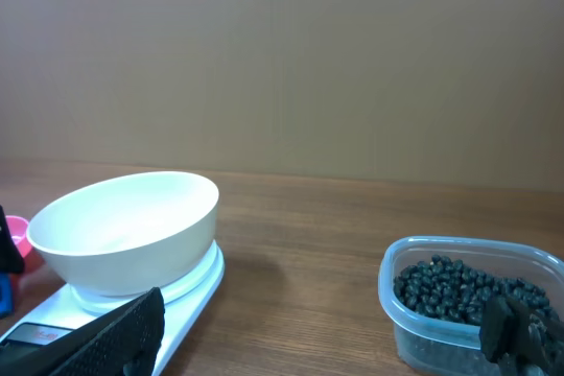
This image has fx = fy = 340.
Query: State the distance between the gripper fingertips and the white scale @ <73, 307>.
A: 337 mm
B: 573 mm
Result: A
Query: Does the TCP fall short of the white bowl @ <121, 235> after 400 mm along its heading?
A: Yes
B: No
Result: B
Query: To center the gripper on the white bowl @ <121, 235>, go left or right?
A: left
B: right
Result: A
